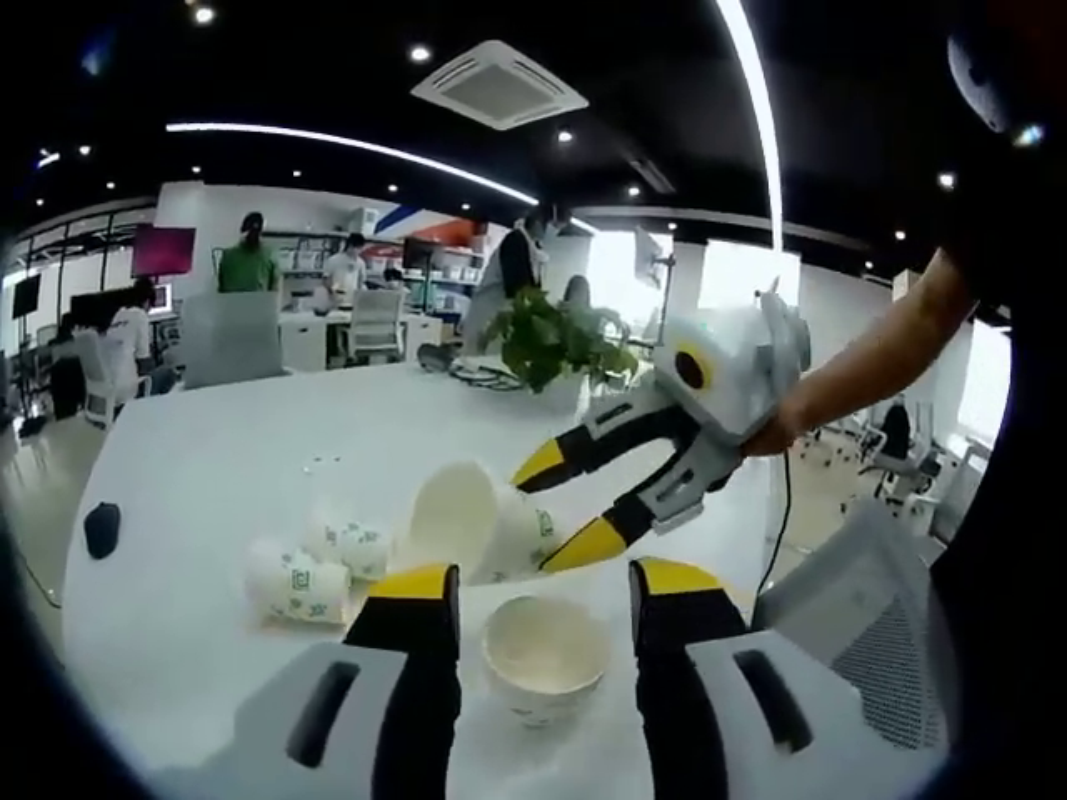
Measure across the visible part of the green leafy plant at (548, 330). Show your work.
Physical size ≈ 30.3 cm
Edge pixels: (515, 299), (601, 379)
Size in the image = √((601 − 515)² + (379 − 299)²) = 117 px
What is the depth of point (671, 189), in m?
4.095
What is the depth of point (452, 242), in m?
6.009
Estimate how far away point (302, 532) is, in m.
0.320
